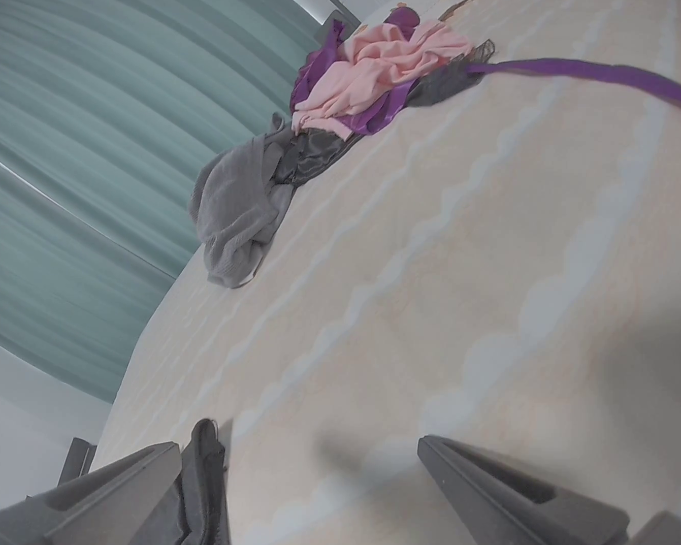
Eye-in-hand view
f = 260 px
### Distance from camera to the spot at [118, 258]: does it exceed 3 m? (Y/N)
N

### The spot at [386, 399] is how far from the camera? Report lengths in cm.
10.2 cm

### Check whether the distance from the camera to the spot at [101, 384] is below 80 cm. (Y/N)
N

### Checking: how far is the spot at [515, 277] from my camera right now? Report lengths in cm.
9.7 cm

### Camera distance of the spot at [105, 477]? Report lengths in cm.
3.8 cm

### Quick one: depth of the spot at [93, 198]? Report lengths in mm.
1111 mm

